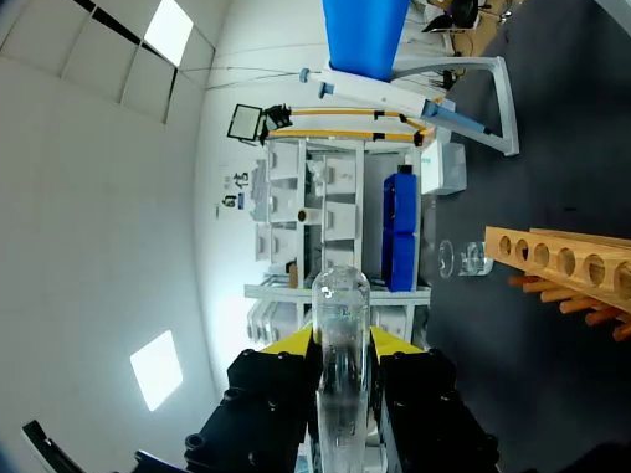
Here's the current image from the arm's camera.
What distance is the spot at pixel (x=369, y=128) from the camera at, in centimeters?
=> 217.6 centimeters.
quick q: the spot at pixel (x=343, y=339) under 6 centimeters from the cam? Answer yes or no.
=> No.
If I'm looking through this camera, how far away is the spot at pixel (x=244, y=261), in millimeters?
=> 2552 millimeters.
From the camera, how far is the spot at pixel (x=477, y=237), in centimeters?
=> 42.3 centimeters.
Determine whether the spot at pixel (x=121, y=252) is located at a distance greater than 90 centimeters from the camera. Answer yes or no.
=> Yes.
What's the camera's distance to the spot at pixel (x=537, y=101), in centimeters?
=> 20.8 centimeters.
